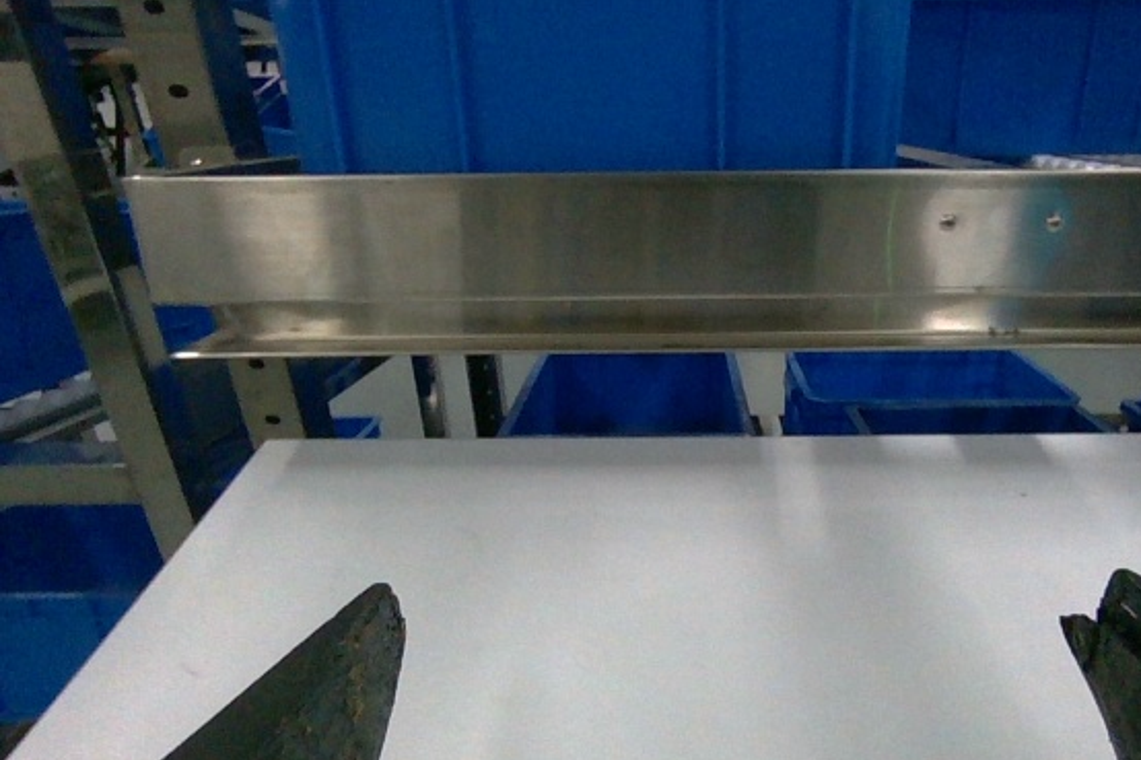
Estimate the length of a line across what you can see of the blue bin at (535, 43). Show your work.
Actual size ~ 31.7 cm
Opposite edges: (281, 43), (905, 43)
Size in pixels = 905 - 281 = 624 px
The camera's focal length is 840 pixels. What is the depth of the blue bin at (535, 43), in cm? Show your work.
Depth = focal length * actual size / size in pixels = 840 * 31.7 / 624 = 42.7 cm
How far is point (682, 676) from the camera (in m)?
0.373
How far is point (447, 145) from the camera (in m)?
0.437
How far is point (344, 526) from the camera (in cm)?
47.1
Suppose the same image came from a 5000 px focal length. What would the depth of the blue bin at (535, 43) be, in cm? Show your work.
Depth = focal length * actual size / size in pixels = 5000 * 31.7 / 624 = 254.0 cm
